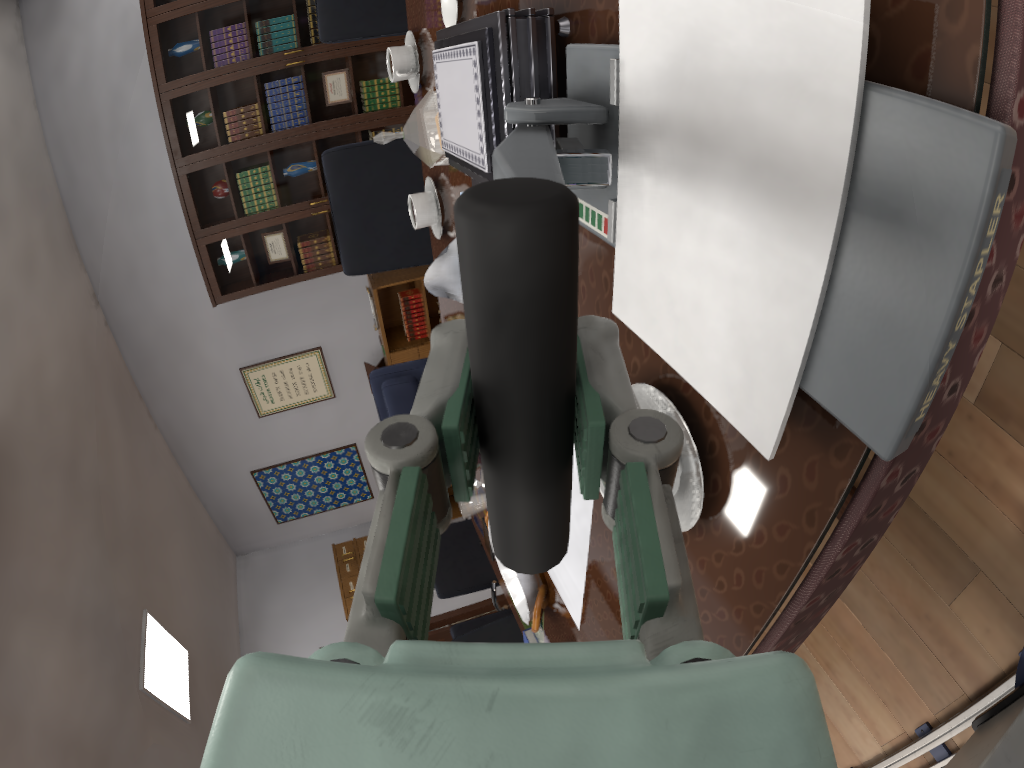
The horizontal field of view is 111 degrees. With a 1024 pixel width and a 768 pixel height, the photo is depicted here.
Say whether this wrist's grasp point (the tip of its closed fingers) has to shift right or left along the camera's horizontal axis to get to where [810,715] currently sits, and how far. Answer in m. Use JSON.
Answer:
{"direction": "right", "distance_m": 0.029}

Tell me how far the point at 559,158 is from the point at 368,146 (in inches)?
62.64

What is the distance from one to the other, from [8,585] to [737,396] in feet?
9.527

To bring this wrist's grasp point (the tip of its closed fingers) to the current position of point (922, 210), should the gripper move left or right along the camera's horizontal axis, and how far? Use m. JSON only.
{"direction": "right", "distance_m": 0.157}

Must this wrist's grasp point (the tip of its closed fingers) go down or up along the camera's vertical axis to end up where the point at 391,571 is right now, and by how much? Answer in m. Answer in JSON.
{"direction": "down", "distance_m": 0.029}

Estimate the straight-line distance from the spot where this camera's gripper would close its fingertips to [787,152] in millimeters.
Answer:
182

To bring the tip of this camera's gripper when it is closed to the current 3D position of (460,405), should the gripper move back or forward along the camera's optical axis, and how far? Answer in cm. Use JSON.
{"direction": "back", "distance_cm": 2.4}

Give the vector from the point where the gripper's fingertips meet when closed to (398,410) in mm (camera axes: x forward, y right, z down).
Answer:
(1687, -400, 92)

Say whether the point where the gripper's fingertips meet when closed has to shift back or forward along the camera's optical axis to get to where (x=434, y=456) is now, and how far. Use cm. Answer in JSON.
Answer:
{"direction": "back", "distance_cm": 3.3}

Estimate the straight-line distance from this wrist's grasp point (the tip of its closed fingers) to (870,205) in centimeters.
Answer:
17.3

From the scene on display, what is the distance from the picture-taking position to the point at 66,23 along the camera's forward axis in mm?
2056

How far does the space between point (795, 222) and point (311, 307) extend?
4213 mm

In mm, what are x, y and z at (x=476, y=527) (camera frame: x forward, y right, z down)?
(1874, -129, 520)

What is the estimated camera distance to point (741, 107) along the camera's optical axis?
227 mm

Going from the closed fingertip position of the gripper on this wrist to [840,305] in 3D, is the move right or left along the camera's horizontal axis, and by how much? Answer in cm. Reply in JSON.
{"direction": "right", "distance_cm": 15.0}

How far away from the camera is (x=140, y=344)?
356.5 cm

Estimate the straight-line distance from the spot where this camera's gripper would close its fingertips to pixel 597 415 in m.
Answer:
0.033

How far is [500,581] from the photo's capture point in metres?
1.683

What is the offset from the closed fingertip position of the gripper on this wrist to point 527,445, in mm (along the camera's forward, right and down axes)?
(-18, 0, 13)

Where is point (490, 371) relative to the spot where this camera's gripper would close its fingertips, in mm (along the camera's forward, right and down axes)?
(-28, -8, -3)
